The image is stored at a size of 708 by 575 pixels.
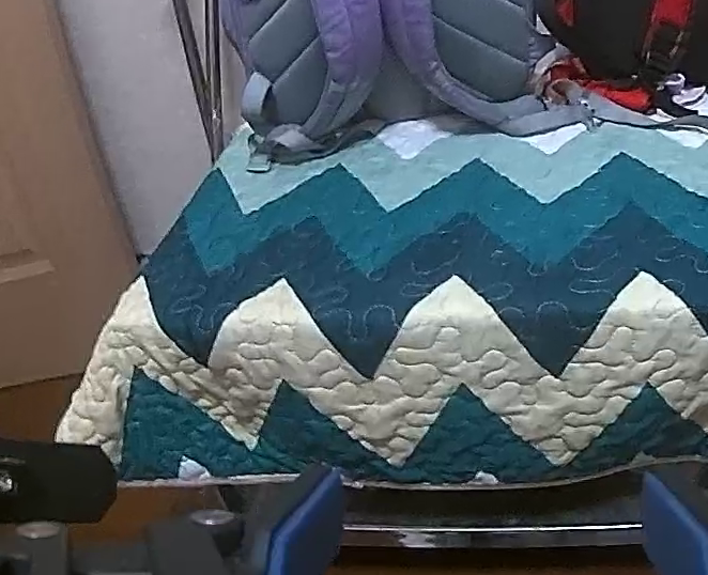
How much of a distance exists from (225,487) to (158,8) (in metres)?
0.641

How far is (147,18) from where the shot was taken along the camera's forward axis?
1.033 meters

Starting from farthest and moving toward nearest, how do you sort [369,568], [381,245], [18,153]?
[18,153] → [369,568] → [381,245]

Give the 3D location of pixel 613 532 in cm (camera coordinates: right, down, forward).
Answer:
(24.9, 24.3, 72.7)

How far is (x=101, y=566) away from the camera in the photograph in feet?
0.290

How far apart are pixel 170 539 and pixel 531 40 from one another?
2.601ft

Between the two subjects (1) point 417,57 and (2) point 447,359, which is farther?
(1) point 417,57

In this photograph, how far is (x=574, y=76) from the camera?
83.2 cm

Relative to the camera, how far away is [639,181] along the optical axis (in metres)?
0.690

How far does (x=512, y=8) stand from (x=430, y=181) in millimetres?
203

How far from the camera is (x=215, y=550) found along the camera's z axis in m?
0.089

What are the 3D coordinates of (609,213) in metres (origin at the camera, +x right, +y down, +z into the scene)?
(0.217, -0.064, 0.656)

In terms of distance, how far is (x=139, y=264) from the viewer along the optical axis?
1222mm

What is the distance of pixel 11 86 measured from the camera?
3.328ft

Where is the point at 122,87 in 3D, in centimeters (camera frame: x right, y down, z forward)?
(-34.3, -28.6, 110.0)

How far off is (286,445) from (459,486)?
16.0cm

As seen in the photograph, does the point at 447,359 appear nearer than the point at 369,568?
Yes

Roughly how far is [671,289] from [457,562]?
17.60 inches

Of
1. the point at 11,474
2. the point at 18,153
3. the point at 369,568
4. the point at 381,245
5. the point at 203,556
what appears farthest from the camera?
the point at 18,153

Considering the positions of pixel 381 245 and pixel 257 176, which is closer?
pixel 381 245

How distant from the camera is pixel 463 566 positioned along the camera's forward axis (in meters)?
0.851

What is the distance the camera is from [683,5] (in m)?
0.756

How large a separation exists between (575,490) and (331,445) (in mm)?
259
